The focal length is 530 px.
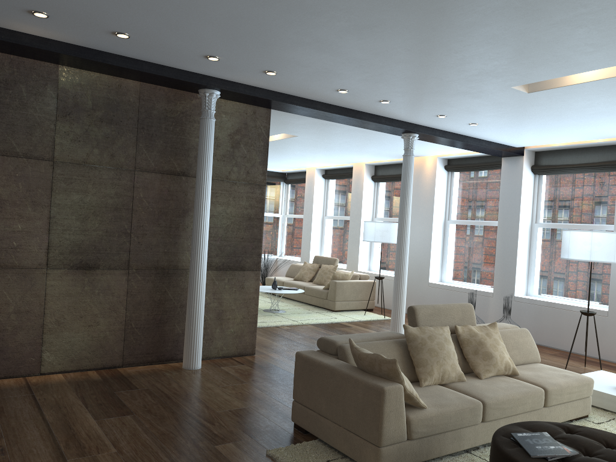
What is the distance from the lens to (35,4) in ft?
12.4

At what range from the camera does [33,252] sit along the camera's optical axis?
490 cm

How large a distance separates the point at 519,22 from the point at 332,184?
957 centimetres

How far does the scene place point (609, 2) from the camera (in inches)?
125

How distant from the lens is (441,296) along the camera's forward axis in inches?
379

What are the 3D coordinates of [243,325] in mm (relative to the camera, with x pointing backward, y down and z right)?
(-6179, 1097, -749)

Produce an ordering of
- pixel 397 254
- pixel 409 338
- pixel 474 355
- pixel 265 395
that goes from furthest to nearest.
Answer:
pixel 397 254 → pixel 265 395 → pixel 474 355 → pixel 409 338

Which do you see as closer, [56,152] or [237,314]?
[56,152]

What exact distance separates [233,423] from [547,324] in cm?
564

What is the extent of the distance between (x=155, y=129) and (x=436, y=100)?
299 cm

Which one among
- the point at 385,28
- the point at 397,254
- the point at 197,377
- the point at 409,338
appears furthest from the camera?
the point at 397,254

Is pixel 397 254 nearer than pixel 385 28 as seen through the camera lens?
No

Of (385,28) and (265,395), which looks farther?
(265,395)

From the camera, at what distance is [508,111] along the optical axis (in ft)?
19.8

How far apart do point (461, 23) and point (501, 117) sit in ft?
9.84

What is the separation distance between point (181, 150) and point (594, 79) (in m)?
4.02

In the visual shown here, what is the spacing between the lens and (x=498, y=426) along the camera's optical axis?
13.0 ft

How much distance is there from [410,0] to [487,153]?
18.1 feet

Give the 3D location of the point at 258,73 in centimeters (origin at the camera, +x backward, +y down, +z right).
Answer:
(-516, -152, -47)

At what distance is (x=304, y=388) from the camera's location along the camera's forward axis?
3974mm

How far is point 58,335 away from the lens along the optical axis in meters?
5.06

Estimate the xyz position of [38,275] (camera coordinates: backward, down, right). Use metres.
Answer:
(-4.94, 0.41, -2.49)

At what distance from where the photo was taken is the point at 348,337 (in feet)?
13.8
